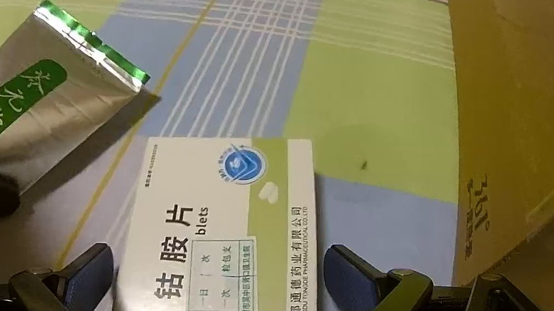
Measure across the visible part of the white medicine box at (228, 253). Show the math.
Real span ≈ 6.1 cm
Edges: (124, 250), (317, 256)
Span in the image = sqrt((317 - 124)^2 + (256 - 250)^2) = 193 px
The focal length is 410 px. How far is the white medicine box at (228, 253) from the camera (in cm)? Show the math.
Distance from the camera = focal length * real span / span in the image = 410 * 6.1 / 193 = 13.0 cm
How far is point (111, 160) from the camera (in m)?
0.200
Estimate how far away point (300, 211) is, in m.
0.133
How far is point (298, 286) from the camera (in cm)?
11.6
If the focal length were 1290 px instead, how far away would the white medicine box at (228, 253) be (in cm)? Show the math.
Distance from the camera = focal length * real span / span in the image = 1290 * 6.1 / 193 = 40.8 cm
